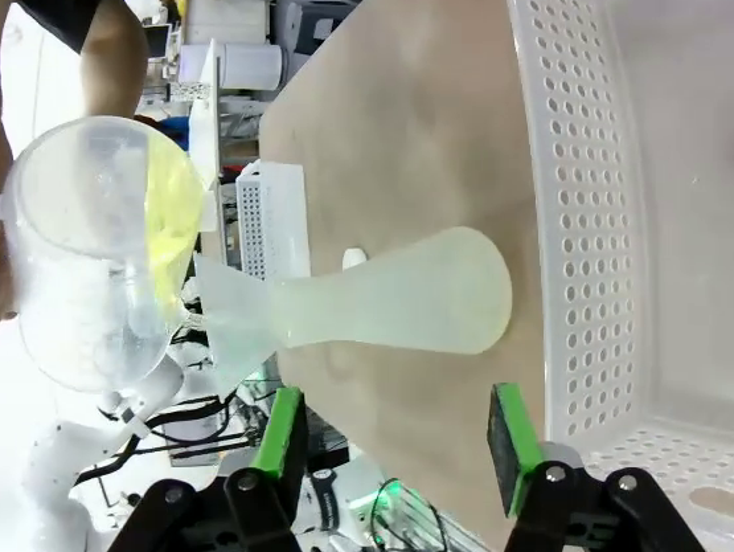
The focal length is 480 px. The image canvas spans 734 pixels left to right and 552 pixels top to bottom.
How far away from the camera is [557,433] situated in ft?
0.733

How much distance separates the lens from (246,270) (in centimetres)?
91.0

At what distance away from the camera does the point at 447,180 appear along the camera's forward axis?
0.417 metres

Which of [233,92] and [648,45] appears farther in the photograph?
[233,92]

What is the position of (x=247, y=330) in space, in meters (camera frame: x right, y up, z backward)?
(-0.083, -0.038, -0.328)

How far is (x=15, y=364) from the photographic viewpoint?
3263 mm

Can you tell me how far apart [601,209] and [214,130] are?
5.486 feet

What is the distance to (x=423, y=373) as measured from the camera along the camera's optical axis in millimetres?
487

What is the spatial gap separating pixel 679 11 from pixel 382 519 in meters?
0.926

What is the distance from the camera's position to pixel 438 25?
1.316 ft

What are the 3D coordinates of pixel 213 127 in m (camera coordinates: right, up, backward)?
(-0.569, 0.549, -1.665)

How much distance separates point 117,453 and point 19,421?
3.757 metres

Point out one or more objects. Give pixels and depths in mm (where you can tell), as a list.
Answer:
- beaker [86, 249]
- solution [172, 203]
- flask [405, 309]: 339 mm

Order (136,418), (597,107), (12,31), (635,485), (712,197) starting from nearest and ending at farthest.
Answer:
(635,485)
(712,197)
(597,107)
(136,418)
(12,31)

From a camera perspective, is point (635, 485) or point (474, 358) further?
point (474, 358)

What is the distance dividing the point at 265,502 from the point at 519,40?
0.232 m

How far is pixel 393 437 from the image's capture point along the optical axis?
561 millimetres

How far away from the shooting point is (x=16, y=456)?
3.268m
